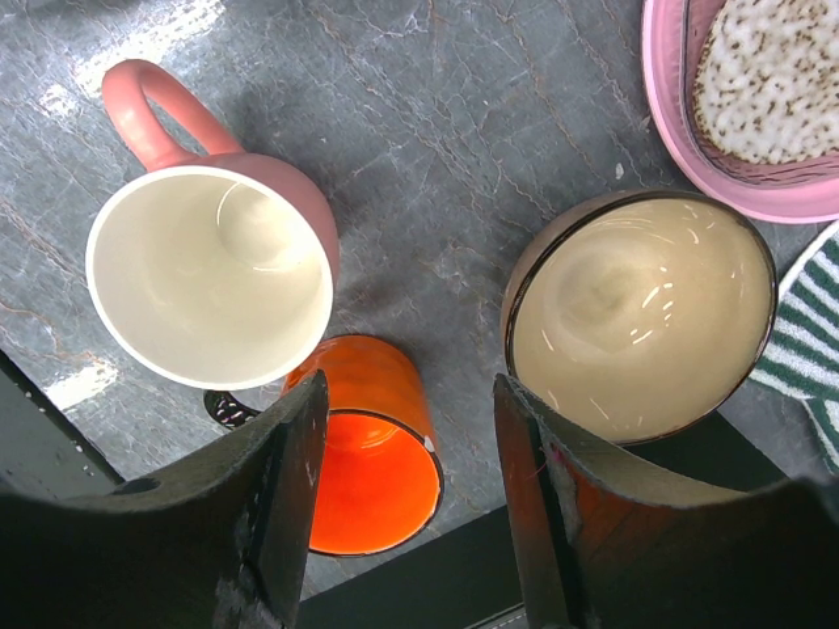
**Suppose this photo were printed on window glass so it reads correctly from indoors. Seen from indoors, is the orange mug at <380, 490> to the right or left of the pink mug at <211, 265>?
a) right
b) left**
a) right

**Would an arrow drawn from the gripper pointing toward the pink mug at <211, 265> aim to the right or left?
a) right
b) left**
b) left

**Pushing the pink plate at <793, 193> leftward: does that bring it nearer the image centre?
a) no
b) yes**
b) yes

